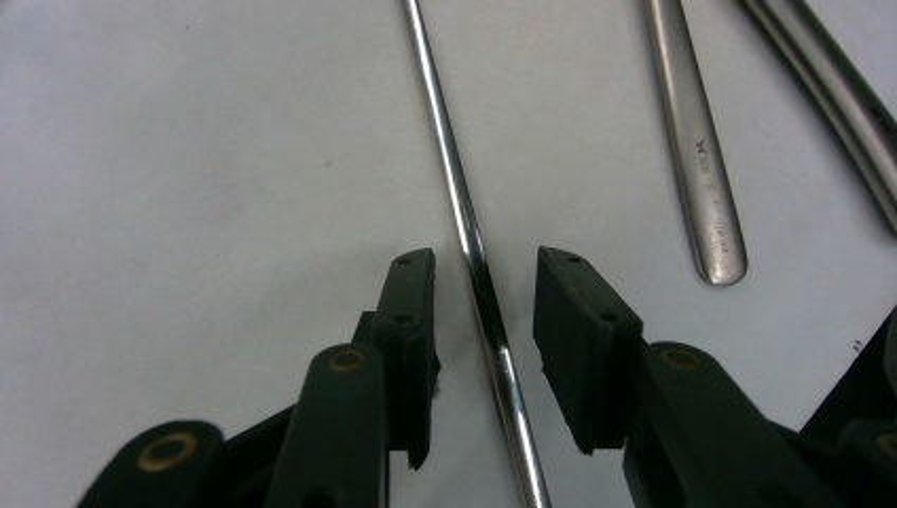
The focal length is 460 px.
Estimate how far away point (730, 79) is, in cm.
12.1
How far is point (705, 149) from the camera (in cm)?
11.9
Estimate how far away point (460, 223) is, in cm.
11.7
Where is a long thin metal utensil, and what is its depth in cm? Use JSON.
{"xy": [705, 191], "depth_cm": 12.0}
